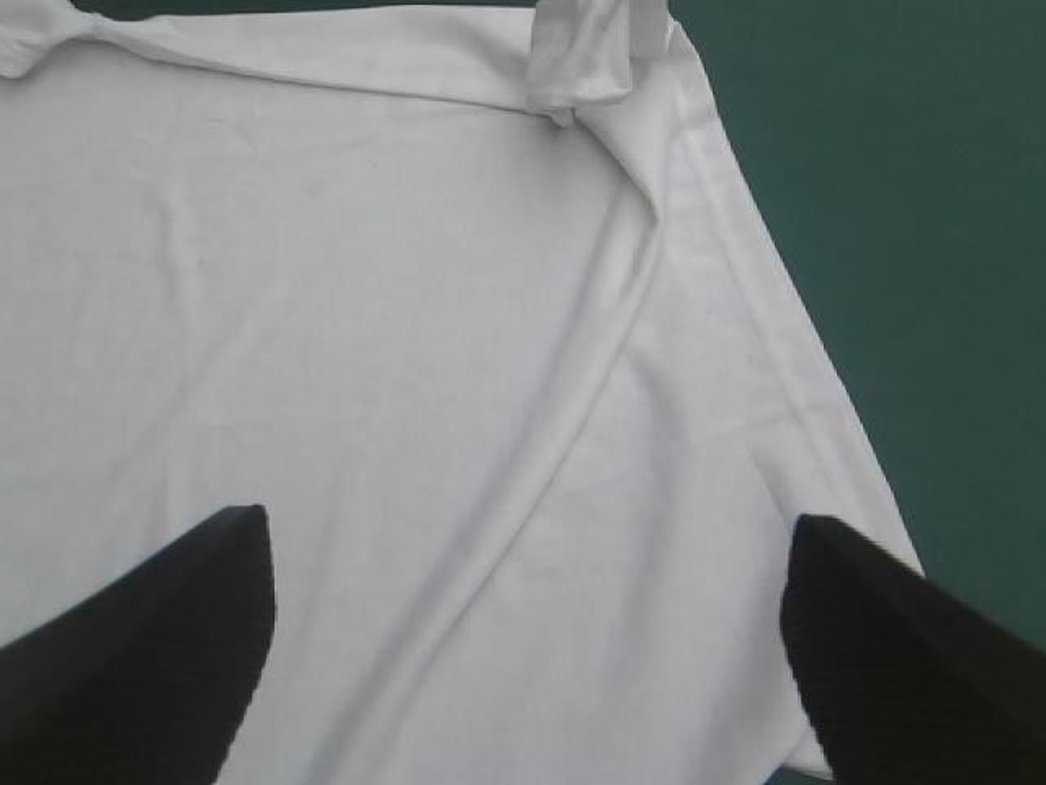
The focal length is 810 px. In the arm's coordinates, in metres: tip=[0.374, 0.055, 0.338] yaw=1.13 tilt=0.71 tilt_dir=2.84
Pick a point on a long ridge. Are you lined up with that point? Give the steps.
Long ridge: at (572, 394)
Going straight down, the gripper lands at: (588, 617)
Offset right in the picture: about -0.006 m
Offset up in the picture: about 0.103 m
Picture right, in the arm's axes = (cos(yaw), sin(yaw)) = (cos(1.13), sin(1.13)) = (0.427, 0.904)
Picture up, in the arm's axes = (-sin(yaw), cos(yaw)) = (-0.904, 0.427)
Move = offset right * picture right + offset up * picture up = -0.006 * (0.427, 0.904) + 0.103 * (-0.904, 0.427) = (-0.096, 0.039) m
Goal = tip + move = (0.374, 0.055) + (-0.096, 0.039) = (0.278, 0.094) m
Distance to move = sqrt((-0.096)^2 + 0.039^2) = 0.104 m
Lined up (within 0.02 m)? 0.104 >= 0.02, so no
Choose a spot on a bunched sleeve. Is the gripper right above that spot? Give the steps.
Bunched sleeve: at (589, 49)
Going straight down, the gripper lands at: (588, 617)
Offset right in the picture: about 0.006 m
Offset up in the picture: about 0.250 m
Picture right, in the arm's axes = (cos(yaw), sin(yaw)) = (cos(1.13), sin(1.13)) = (0.427, 0.904)
Picture up, in the arm's axes = (-sin(yaw), cos(yaw)) = (-0.904, 0.427)
Move = offset right * picture right + offset up * picture up = 0.006 * (0.427, 0.904) + 0.250 * (-0.904, 0.427) = (-0.223, 0.112) m
Goal = tip + move = (0.374, 0.055) + (-0.223, 0.112) = (0.151, 0.167) m
Distance to move = sqrt((-0.223)^2 + 0.112^2) = 0.250 m
Lined up (within 0.02 m)? 0.250 >= 0.02, so no
